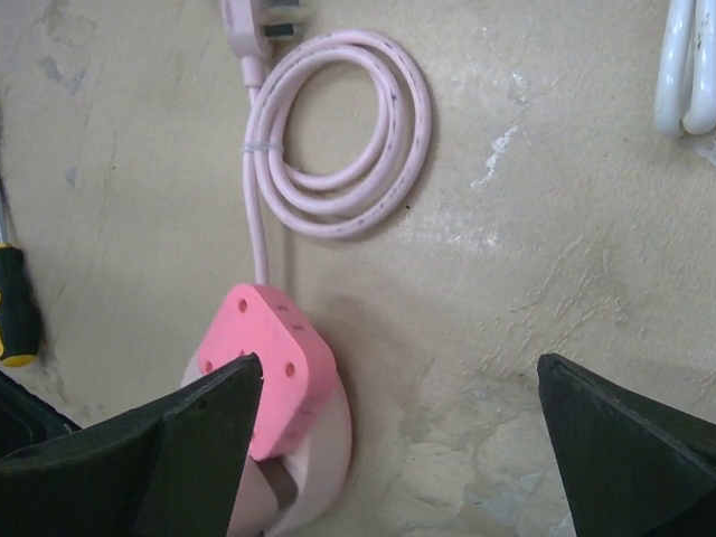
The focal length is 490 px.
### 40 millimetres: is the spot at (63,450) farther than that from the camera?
Yes.

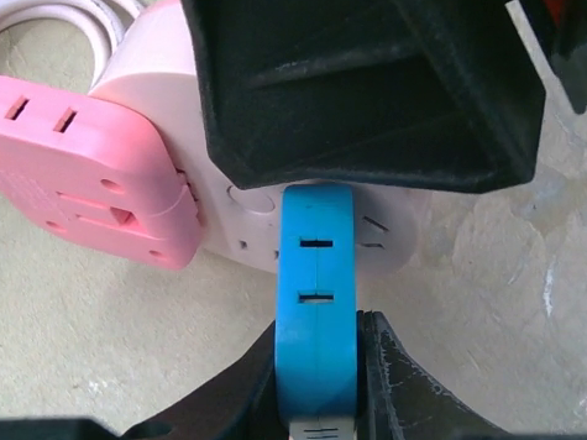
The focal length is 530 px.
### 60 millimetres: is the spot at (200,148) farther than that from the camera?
Yes.

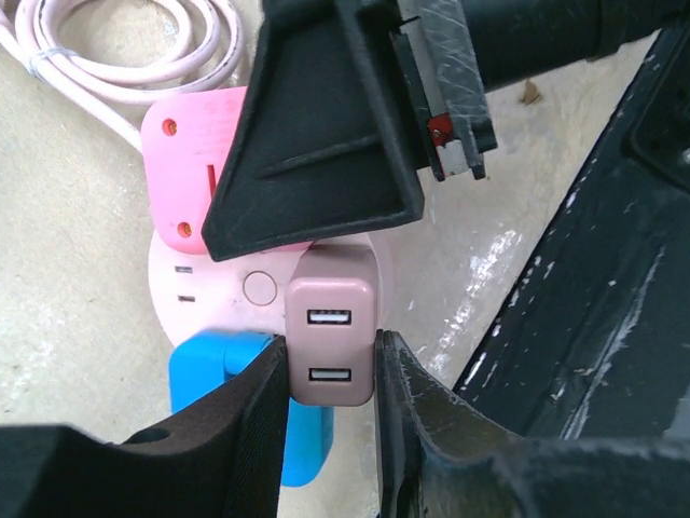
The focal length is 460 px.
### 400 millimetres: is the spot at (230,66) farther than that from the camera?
No.

